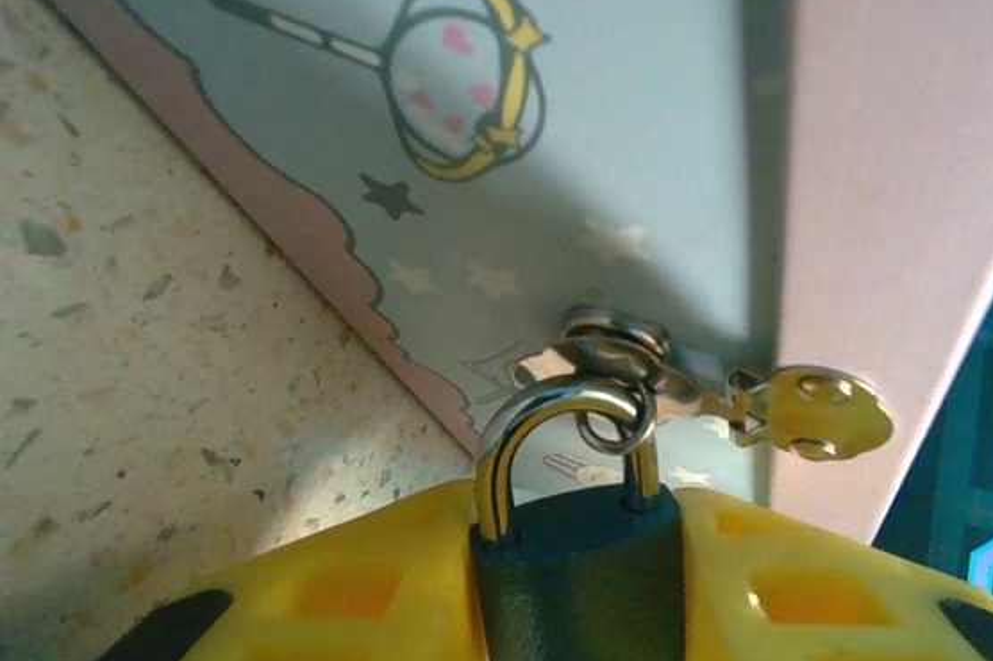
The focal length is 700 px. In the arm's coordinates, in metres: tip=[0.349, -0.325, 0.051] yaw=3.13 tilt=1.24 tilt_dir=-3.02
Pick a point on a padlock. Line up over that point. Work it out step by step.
Padlock: at (581, 592)
Where the gripper would land: (341, 460)
Gap right in the image ≈ -0.016 m, ignoring height (the point only appears right of the landing spot because of the viewpoint)
Gap up in the image ≈ 0.005 m, ignoring height (the point only appears below the landing spot because of the viewpoint)
Image right, in the arm's axes = (cos(yaw), sin(yaw)) = (cos(3.13), sin(3.13)) = (-1.000, 0.012)
Image up, in the arm's axes = (-sin(yaw), cos(yaw)) = (-0.012, -1.000)
Move = gap right × image right + gap up × image up = -0.016 × (-1.000, 0.012) + 0.005 × (-0.012, -1.000) = (0.016, -0.005) m
Target = tip + move = (0.349, -0.325) + (0.016, -0.005) = (0.365, -0.330) m
Distance to move = √(0.016² + (-0.005)²) = 0.017 m
Lined up before moving (within 0.02 m)? 0.017 < 0.02, so yes
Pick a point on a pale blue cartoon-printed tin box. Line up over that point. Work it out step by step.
Pale blue cartoon-printed tin box: at (470, 68)
Where the gripper would land: (341, 460)
Gap right in the image ≈ -0.022 m, ignoring height (the point only appears right of the landing spot because of the viewpoint)
Gap up in the image ≈ 0.060 m
Image right, in the arm's axes = (cos(yaw), sin(yaw)) = (cos(3.13), sin(3.13)) = (-1.000, 0.012)
Image up, in the arm's axes = (-sin(yaw), cos(yaw)) = (-0.012, -1.000)
Move = gap right × image right + gap up × image up = -0.022 × (-1.000, 0.012) + 0.060 × (-0.012, -1.000) = (0.021, -0.060) m
Target = tip + move = (0.349, -0.325) + (0.021, -0.060) = (0.370, -0.385) m
Distance to move = √(0.021² + (-0.060)²) = 0.064 m
Lined up before moving (within 0.02 m)? 0.064 ≥ 0.02, so no
